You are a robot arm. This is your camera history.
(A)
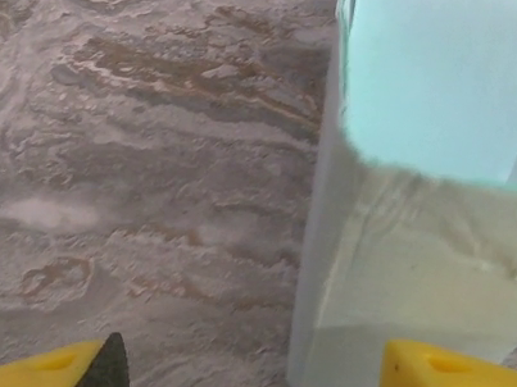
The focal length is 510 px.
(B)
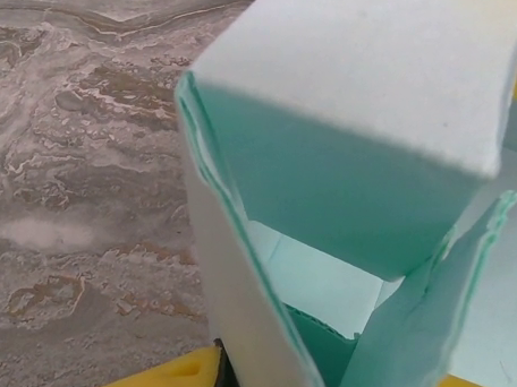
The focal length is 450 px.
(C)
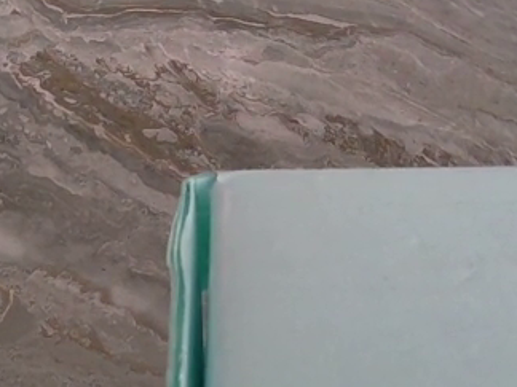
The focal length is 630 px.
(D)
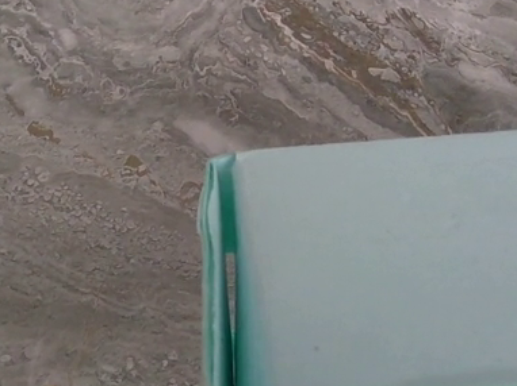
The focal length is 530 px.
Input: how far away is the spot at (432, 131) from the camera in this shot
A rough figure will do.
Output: about 25 centimetres
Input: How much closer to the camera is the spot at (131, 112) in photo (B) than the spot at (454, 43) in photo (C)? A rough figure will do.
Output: 28 centimetres
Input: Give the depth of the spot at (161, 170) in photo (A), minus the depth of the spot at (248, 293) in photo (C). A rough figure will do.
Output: 13 centimetres
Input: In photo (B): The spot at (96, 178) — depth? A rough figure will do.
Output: about 17 centimetres
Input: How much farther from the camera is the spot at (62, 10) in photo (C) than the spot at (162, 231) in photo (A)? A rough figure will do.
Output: 12 centimetres
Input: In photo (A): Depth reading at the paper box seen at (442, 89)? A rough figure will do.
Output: about 10 centimetres
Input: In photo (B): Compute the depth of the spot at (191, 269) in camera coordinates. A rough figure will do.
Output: about 15 centimetres
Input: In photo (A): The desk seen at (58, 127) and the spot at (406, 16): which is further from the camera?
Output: the desk seen at (58, 127)
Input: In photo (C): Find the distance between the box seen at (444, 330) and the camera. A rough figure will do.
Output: about 6 centimetres
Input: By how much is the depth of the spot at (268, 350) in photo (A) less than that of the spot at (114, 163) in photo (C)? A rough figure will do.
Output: 11 centimetres
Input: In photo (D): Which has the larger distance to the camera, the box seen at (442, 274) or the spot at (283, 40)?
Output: the spot at (283, 40)
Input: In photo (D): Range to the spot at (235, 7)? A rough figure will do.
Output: about 25 centimetres
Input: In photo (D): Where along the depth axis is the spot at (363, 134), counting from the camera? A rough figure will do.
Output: about 24 centimetres
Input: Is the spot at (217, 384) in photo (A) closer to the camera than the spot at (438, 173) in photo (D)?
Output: no
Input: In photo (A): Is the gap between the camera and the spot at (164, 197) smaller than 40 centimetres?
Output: yes
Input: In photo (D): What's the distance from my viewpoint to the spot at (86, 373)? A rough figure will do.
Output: about 15 centimetres
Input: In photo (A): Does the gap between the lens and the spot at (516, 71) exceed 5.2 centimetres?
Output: yes
